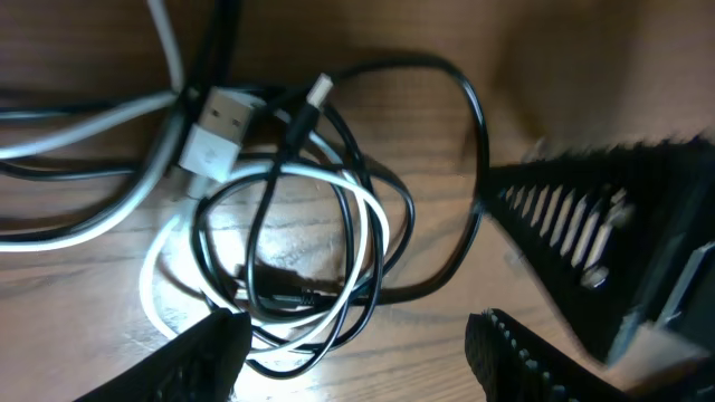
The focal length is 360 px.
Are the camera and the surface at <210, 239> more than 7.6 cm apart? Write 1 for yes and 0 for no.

1

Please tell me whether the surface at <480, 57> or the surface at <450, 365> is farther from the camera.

Between the surface at <480, 57> and the surface at <450, 365>, the one lying at greater depth is the surface at <450, 365>.

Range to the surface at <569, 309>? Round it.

Looking through the camera, the surface at <569, 309> is about 11 cm away.

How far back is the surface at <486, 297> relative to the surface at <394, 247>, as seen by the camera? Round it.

Measured from the camera, the surface at <486, 297> sits behind the surface at <394, 247> by 3 cm.

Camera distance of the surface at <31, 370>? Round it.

The camera depth at the surface at <31, 370> is 14 cm.

